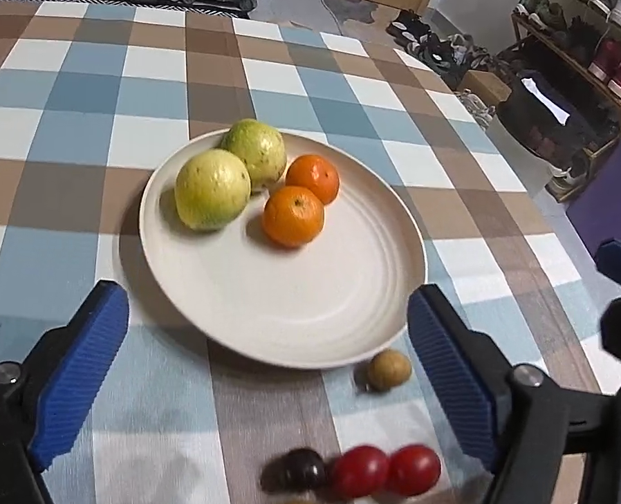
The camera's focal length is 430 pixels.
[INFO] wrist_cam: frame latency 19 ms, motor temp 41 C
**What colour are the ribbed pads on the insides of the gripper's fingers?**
Blue

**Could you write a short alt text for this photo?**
A robot gripper hovers over a checked tablecloth with a plate of fruit and a few small round items beside it.

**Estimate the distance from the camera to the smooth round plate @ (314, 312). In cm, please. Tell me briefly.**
About 33.2 centimeters.

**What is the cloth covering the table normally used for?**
Protecting and decorating a table

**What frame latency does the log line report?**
19 ms

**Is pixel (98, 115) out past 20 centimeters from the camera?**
yep

